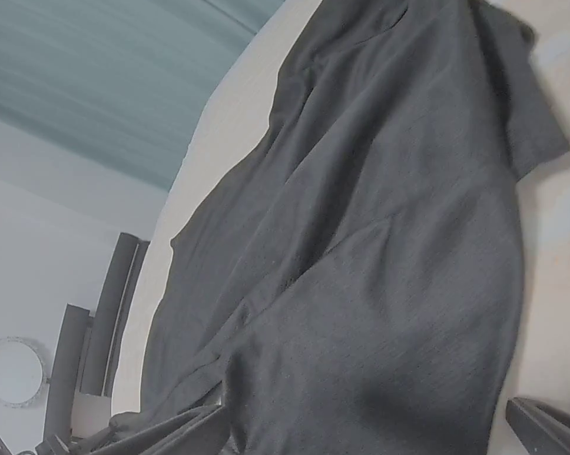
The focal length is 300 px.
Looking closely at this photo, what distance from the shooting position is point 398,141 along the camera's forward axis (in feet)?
0.482

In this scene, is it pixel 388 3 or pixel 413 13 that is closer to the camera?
pixel 413 13

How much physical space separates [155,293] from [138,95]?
5.789 feet

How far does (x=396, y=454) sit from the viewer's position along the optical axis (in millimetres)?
87

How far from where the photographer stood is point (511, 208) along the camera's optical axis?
9.1cm

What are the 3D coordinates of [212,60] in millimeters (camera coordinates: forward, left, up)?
(1660, 438, 940)

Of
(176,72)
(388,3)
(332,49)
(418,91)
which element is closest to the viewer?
(418,91)

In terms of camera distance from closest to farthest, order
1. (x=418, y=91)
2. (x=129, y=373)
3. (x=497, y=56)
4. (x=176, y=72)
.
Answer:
(x=497, y=56) < (x=418, y=91) < (x=129, y=373) < (x=176, y=72)

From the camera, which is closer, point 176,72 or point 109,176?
point 176,72

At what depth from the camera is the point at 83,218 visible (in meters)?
2.181

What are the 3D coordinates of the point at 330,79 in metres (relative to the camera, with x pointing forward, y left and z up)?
(0.249, -0.034, 0.128)

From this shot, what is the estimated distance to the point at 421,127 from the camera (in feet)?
0.448

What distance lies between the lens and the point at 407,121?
147 mm

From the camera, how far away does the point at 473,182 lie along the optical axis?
0.344 ft

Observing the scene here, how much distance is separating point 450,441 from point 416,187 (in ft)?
0.337

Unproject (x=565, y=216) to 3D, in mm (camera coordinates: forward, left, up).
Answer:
(74, -91, 6)

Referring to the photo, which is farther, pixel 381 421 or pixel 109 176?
pixel 109 176

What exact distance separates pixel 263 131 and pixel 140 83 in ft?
6.142

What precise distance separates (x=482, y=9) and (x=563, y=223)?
145mm

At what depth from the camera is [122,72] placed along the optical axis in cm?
177.5

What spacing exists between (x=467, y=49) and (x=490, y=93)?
31 millimetres

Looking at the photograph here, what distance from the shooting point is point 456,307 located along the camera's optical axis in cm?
9.4

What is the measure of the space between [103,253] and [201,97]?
132.1cm
